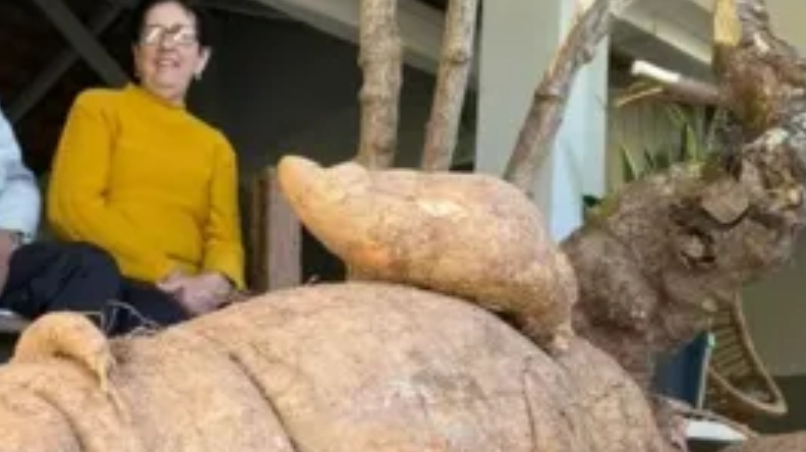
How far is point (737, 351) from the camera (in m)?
4.391
